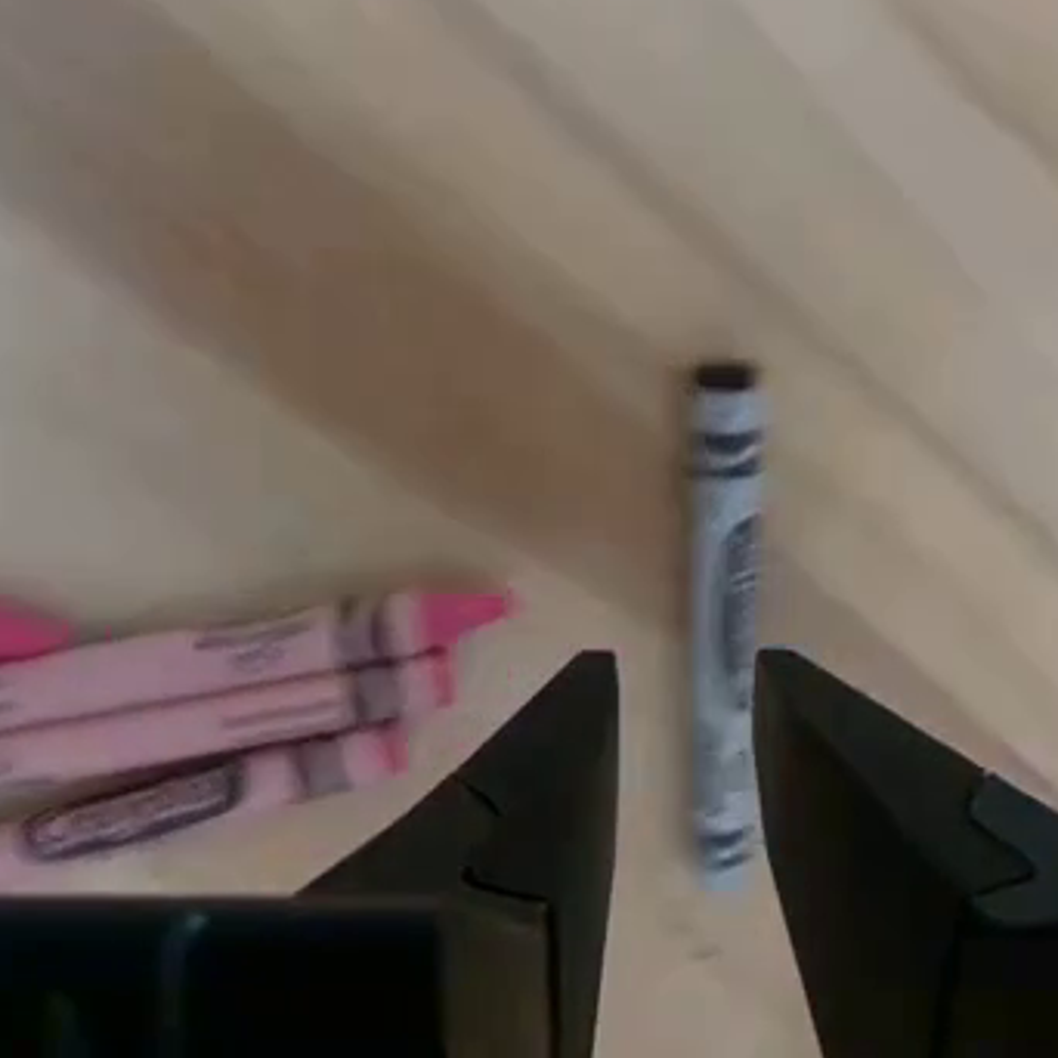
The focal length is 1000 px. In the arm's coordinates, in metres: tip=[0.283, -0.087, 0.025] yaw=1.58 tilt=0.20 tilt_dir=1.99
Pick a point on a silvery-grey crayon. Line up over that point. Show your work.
Silvery-grey crayon: at (725, 462)
Going straight down, the gripper lands at: (630, 583)
Gap right in the picture ≈ 0.012 m
Gap up in the picture ≈ 0.018 m
Picture right, in the arm's axes = (cos(yaw), sin(yaw)) = (cos(1.58), sin(1.58)) = (-0.009, 1.000)
Picture up, in the arm's axes = (-sin(yaw), cos(yaw)) = (-1.000, -0.009)
Move = gap right × picture right + gap up × picture up = 0.012 × (-0.009, 1.000) + 0.018 × (-1.000, -0.009) = (-0.018, 0.012) m
Target = tip + move = (0.283, -0.087) + (-0.018, 0.012) = (0.265, -0.075) m
Distance to move = √((-0.018)² + 0.012²) = 0.022 m
Already lined up (within 0.02 m)? 0.022 ≥ 0.02, so no
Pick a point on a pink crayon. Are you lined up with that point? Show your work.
Pink crayon: at (134, 672)
Going straight down, the gripper lands at: (630, 583)
Gap right in the picture ≈ -0.064 m
Gap up in the picture ≈ -0.004 m
Picture right, in the arm's axes = (cos(yaw), sin(yaw)) = (cos(1.58), sin(1.58)) = (-0.009, 1.000)
Picture up, in the arm's axes = (-sin(yaw), cos(yaw)) = (-1.000, -0.009)
Move = gap right × picture right + gap up × picture up = -0.064 × (-0.009, 1.000) + (-0.004) × (-1.000, -0.009) = (0.005, -0.064) m
Target = tip + move = (0.283, -0.087) + (0.005, -0.064) = (0.288, -0.151) m
Distance to move = √(0.005² + (-0.064)²) = 0.064 m
Lined up (within 0.02 m)? 0.064 ≥ 0.02, so no
